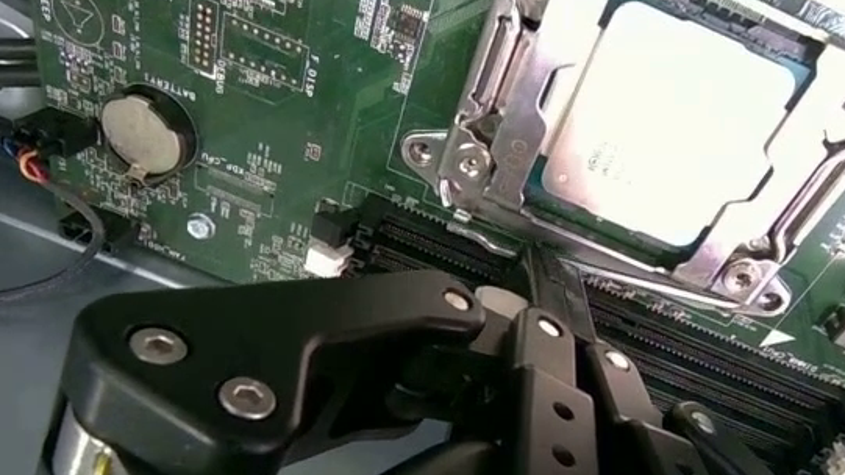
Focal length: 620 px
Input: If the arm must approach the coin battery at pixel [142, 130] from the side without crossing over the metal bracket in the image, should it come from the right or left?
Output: left
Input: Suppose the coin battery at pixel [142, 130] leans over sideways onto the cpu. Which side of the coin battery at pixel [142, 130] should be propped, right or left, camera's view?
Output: right
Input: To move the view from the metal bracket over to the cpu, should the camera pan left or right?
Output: right
